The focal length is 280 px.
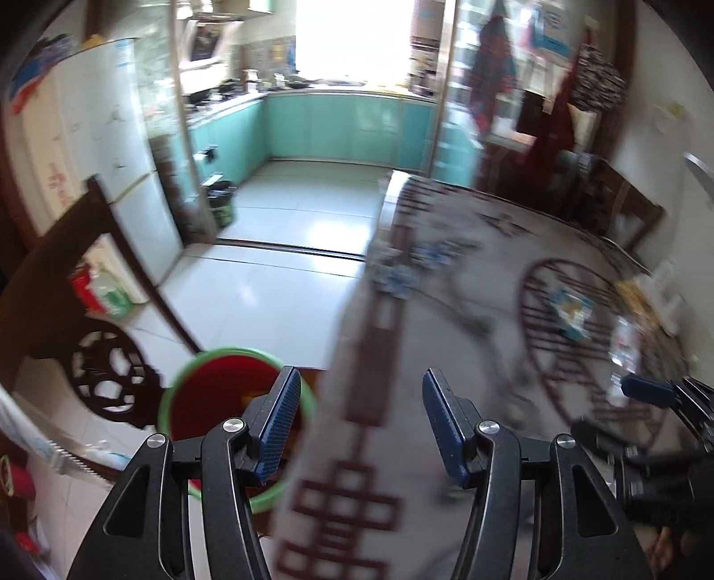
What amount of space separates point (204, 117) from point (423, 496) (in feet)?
7.140

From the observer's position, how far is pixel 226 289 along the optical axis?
1384 mm

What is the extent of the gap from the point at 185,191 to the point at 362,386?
67.75 inches

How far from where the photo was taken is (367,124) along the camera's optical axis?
2.132m

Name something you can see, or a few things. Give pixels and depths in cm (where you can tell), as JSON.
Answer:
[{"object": "pale tiled floor", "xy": [285, 290], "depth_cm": 139.4}, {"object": "patterned tablecloth", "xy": [446, 312], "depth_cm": 36.9}, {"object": "bright window", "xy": [352, 40]}, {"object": "white refrigerator", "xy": [89, 147]}, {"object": "dark carved wooden chair", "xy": [85, 321]}, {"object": "small dark bin", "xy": [221, 200], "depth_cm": 160.7}]

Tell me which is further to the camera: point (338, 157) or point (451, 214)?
point (338, 157)

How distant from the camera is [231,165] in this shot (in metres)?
1.924

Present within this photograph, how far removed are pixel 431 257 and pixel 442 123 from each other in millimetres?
835

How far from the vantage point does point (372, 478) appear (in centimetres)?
22.8

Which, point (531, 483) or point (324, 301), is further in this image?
point (324, 301)

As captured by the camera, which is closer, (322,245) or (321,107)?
(322,245)

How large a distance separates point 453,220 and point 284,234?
137.8cm

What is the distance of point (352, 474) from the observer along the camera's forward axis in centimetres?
23.0

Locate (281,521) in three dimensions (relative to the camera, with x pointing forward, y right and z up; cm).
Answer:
(20.3, -7.6, -22.1)

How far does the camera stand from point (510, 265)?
0.447 metres

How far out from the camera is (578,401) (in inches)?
10.81

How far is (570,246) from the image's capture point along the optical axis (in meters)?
0.522

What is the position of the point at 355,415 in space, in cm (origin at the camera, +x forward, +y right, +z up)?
(27.2, -0.1, -11.9)
